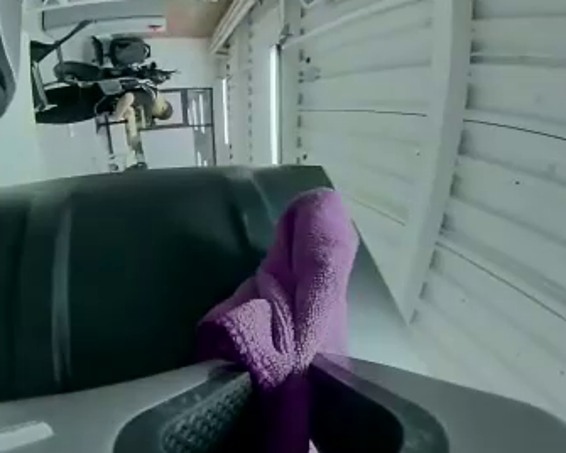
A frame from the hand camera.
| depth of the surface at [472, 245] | 1.19 metres |
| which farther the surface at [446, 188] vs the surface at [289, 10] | the surface at [289, 10] |
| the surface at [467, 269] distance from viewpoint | 1.22 metres |
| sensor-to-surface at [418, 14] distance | 1.14 metres |
